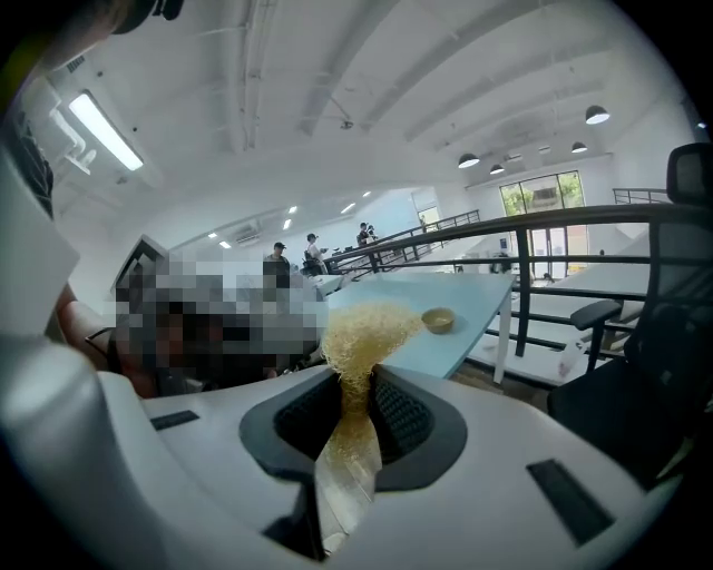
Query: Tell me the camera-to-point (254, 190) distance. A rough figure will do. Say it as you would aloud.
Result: two hundred fifty centimetres
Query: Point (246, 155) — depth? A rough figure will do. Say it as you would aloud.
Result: two hundred twenty-seven centimetres
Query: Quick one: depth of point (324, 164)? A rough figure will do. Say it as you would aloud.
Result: three hundred three centimetres
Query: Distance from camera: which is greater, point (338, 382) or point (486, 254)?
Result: point (486, 254)
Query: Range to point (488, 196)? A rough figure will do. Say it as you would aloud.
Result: four hundred eighty centimetres
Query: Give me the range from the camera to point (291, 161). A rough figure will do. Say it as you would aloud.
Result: two hundred seventy centimetres
